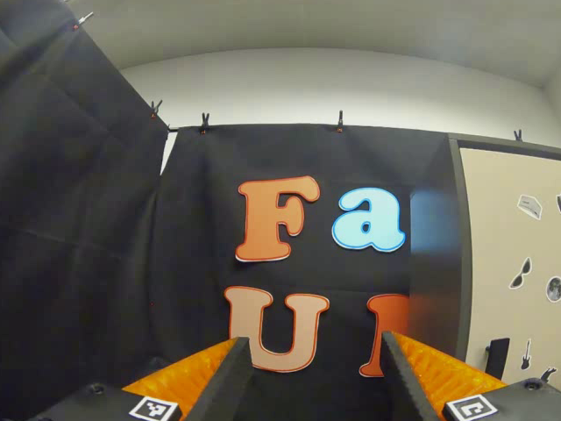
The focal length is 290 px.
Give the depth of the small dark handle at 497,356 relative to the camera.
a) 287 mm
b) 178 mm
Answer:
a) 287 mm
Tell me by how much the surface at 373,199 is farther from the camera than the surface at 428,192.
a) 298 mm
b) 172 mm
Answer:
a) 298 mm
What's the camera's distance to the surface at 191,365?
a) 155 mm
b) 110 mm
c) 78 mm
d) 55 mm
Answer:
b) 110 mm
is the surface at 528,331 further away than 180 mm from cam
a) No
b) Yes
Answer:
b) Yes
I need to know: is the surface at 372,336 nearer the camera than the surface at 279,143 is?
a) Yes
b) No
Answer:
a) Yes
